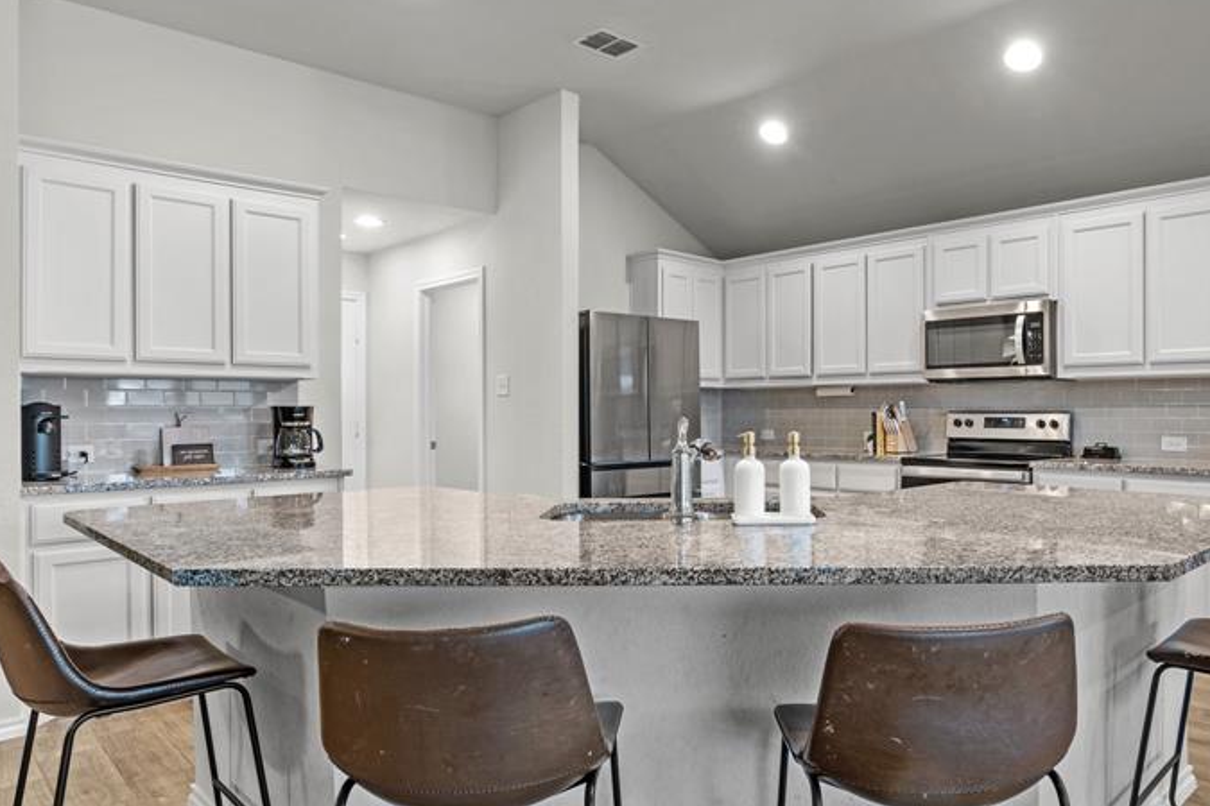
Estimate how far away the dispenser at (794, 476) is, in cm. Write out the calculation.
Edges: (790, 431), (797, 522)
Real size: about 22.1 cm
Size in pixels = sqrt((797 - 790)^2 + (522 - 431)^2) = 91 px
Focal length: about 820 px
Distance from the camera = focal length * real size / size in pixels = 820 * 22.1 / 91 = 199.1 cm
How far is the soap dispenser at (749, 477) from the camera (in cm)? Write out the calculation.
Edges: (749, 431), (749, 524)
Real size: about 23.4 cm
Size in pixels = 524 - 431 = 93 px
Distance from the camera = focal length * real size / size in pixels = 820 * 23.4 / 93 = 206.3 cm
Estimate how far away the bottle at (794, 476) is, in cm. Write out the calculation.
Edges: (789, 432), (797, 523)
Real size: about 22.1 cm
Size in pixels = sqrt((797 - 789)^2 + (523 - 432)^2) = 91 px
Distance from the camera = focal length * real size / size in pixels = 820 * 22.1 / 91 = 199.1 cm
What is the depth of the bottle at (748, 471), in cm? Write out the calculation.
Edges: (749, 431), (748, 524)
Real size: about 23.4 cm
Size in pixels = sqrt((749 - 748)^2 + (524 - 431)^2) = 93 px
Distance from the camera = focal length * real size / size in pixels = 820 * 23.4 / 93 = 206.3 cm
